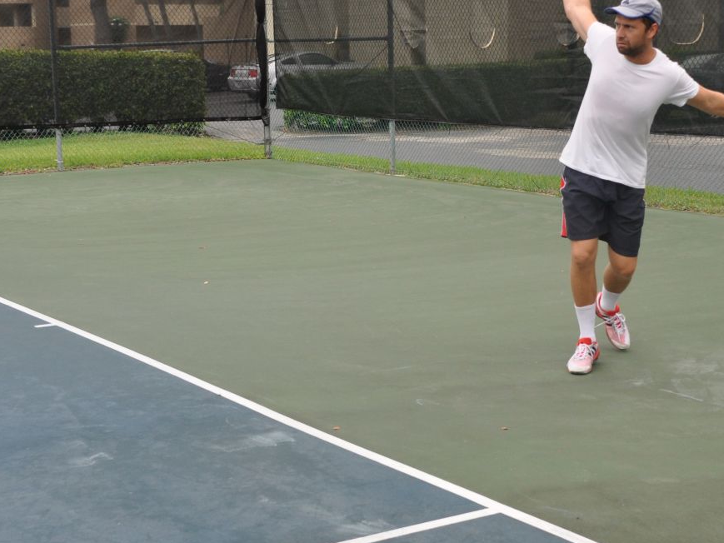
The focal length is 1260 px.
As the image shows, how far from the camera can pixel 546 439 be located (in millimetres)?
4689

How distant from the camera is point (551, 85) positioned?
11280mm

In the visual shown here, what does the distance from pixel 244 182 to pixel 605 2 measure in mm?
4242

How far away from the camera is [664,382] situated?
5.42 meters

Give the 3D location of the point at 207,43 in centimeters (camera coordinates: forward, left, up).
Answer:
(1473, 180, 267)

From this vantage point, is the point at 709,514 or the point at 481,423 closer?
the point at 709,514

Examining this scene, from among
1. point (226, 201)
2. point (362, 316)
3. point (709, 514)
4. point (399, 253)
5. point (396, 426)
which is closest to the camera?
point (709, 514)

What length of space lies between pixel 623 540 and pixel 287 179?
9752 mm

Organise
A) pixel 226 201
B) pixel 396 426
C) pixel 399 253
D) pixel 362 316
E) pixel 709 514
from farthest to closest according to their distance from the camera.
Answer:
pixel 226 201 → pixel 399 253 → pixel 362 316 → pixel 396 426 → pixel 709 514

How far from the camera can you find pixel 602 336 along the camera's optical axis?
6332 mm

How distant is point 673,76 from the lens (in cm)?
547

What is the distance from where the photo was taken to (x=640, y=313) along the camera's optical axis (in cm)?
672

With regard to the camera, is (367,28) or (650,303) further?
(367,28)

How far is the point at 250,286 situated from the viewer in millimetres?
7650

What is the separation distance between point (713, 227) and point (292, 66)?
22.1ft

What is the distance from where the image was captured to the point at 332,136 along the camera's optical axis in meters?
16.7

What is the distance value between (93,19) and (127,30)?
1.29ft

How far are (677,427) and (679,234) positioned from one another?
4585mm

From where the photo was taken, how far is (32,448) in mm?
4653

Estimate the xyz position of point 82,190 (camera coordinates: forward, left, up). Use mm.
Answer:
(12486, 2773, 805)

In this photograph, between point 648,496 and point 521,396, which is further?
point 521,396

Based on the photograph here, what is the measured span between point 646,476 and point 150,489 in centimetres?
167

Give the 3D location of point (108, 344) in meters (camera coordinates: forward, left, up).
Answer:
(6.22, 1.25, -0.36)
